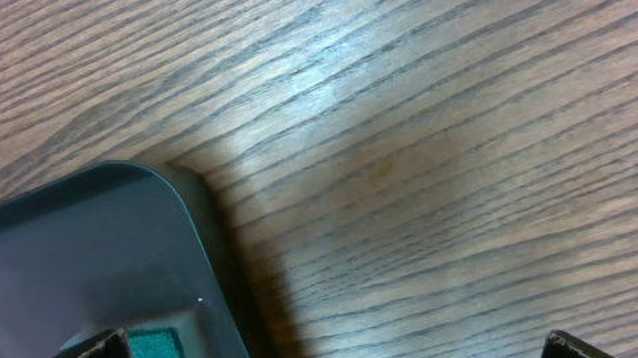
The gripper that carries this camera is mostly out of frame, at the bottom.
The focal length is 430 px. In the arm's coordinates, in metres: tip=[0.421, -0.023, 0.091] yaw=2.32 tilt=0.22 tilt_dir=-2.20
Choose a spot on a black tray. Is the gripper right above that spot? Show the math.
Black tray: pixel (103, 249)
Where the gripper would land: (343, 230)
Offset right in the picture ≈ -0.111 m
Offset up in the picture ≈ -0.011 m
Picture right, in the arm's axes = (cos(yaw), sin(yaw)) = (cos(2.32), sin(2.32)) = (-0.681, 0.732)
Picture up, in the arm's axes = (-sin(yaw), cos(yaw)) = (-0.732, -0.681)
Move = offset right · picture right + offset up · picture up = -0.111 · (-0.681, 0.732) + (-0.011) · (-0.732, -0.681) = (0.084, -0.074) m
New position = tip + move = (0.421, -0.023) + (0.084, -0.074) = (0.505, -0.097) m
Distance to move = √(0.084² + (-0.074)²) = 0.112 m
Lined up (within 0.02 m)? 0.112 ≥ 0.02, so no
